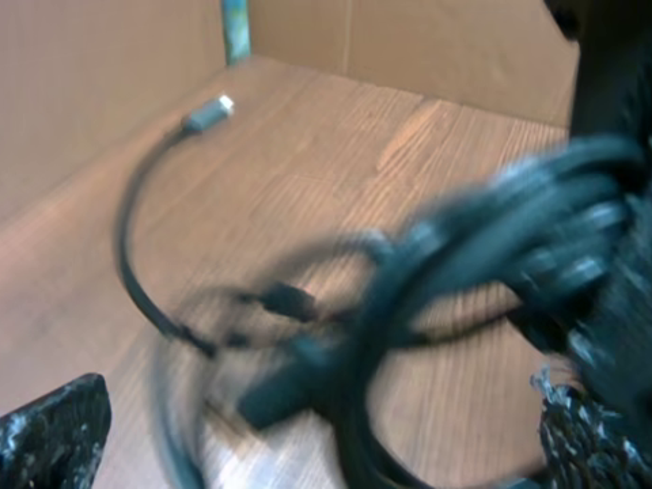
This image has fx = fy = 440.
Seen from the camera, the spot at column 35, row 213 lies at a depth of 22 in.
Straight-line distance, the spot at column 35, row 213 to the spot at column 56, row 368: 10 in.
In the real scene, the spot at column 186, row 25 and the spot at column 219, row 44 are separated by 4 in, point to point.
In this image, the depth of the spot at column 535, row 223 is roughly 3 in.
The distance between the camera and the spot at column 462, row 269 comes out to 3 in.
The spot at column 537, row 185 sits 3 in from the camera.
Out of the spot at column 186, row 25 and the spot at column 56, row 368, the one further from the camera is the spot at column 186, row 25.
